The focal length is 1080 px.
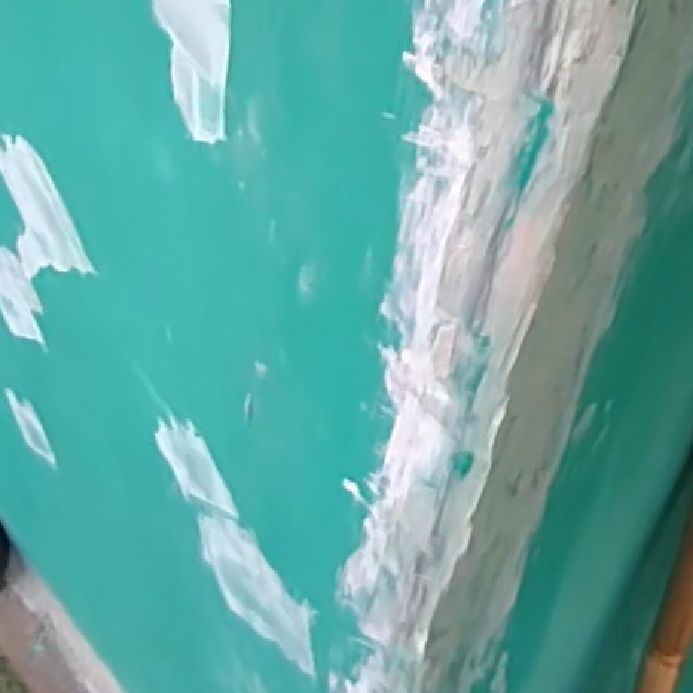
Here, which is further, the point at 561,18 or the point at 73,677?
the point at 73,677

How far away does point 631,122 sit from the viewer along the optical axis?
342 mm

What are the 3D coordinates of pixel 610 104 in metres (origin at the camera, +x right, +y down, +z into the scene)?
(0.076, -0.070, 0.322)

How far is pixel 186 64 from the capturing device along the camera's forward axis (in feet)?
1.607

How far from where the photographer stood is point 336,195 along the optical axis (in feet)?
1.459

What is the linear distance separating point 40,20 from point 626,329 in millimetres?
363

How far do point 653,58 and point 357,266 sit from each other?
167mm

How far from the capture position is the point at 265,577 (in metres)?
0.771

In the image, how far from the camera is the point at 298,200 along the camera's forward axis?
0.471 meters

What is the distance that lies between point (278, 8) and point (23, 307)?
22.52 inches

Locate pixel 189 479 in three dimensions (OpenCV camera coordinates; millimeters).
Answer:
(-116, 99, 791)

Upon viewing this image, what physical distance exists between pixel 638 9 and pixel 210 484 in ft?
1.722

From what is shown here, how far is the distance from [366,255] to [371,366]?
0.064 metres

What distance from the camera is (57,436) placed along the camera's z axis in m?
1.082

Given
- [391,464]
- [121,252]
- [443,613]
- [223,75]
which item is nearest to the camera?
[223,75]

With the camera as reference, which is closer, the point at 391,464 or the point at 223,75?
the point at 223,75

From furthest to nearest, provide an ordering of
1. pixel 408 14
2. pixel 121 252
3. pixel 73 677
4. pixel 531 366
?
1. pixel 73 677
2. pixel 121 252
3. pixel 531 366
4. pixel 408 14

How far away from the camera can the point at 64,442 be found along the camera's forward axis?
1067mm

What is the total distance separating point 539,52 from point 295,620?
52.8 cm

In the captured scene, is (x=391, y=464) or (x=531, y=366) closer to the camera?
(x=531, y=366)

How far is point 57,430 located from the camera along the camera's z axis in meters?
1.075

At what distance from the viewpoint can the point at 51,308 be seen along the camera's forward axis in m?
0.863

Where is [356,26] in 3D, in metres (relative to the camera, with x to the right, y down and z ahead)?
(0.003, -0.113, 0.384)
